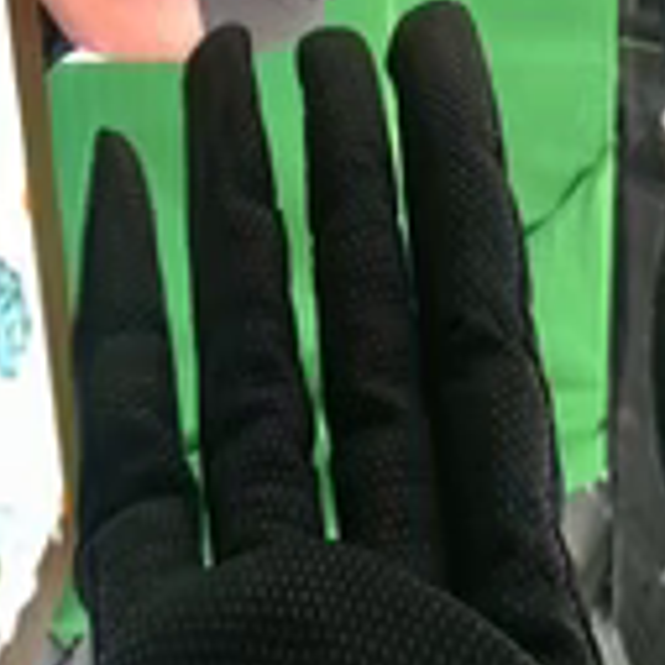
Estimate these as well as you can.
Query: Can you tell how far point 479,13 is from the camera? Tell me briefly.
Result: Somewhere near 142 cm.
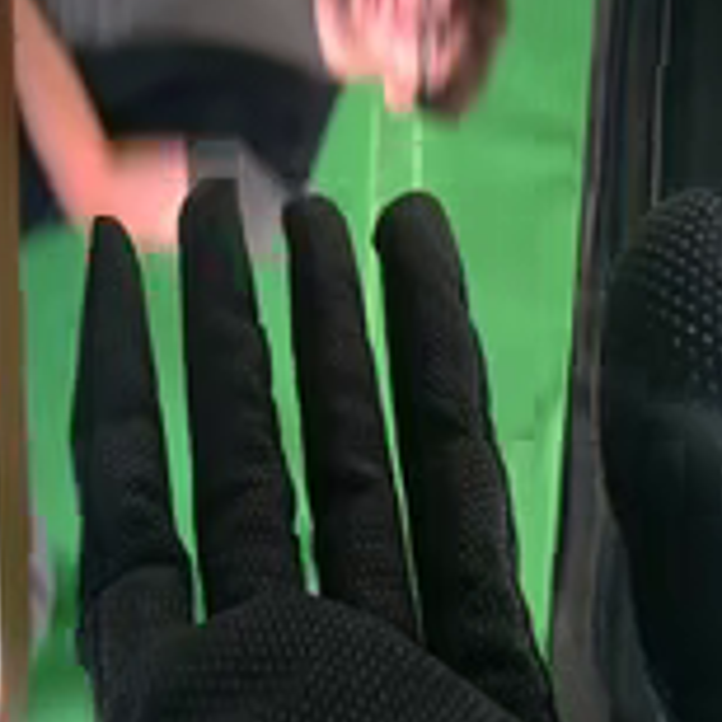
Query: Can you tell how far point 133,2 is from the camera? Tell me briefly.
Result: Somewhere near 76 cm.
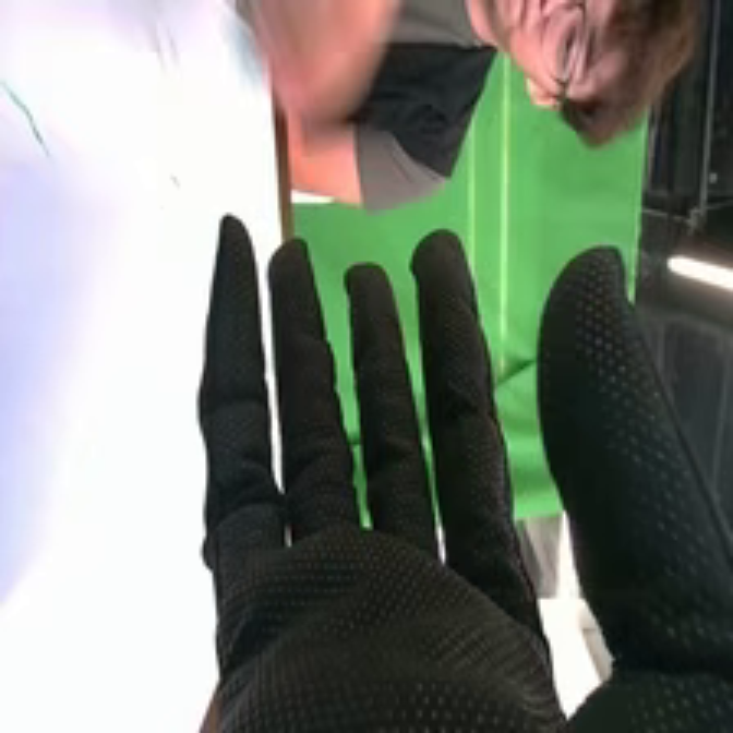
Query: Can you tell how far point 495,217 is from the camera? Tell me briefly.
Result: Somewhere near 138 cm.
